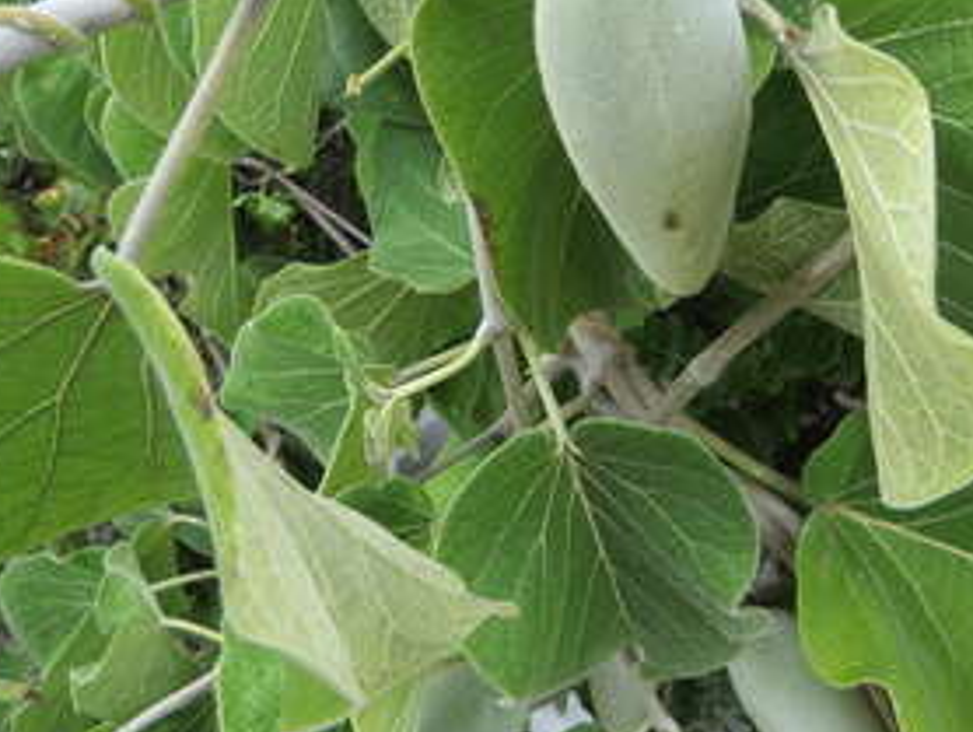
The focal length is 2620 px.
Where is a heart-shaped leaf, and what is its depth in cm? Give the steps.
Position in the image: (901, 278)
Edge pixels: (827, 8), (957, 488)
Span in pixels = √((957 - 827)² + (488 - 8)²) = 497 px
Physical span ≈ 10.2 cm
Depth = focal length × physical span / span in pixels = 2620 × 10.2 / 497 = 53.8 cm
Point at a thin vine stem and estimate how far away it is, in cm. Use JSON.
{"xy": [201, 110], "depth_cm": 55.7}
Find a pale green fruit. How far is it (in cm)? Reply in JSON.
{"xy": [649, 85], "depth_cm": 54.4}
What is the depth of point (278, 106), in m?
0.789
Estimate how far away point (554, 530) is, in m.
0.734
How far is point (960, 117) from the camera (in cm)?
61.2
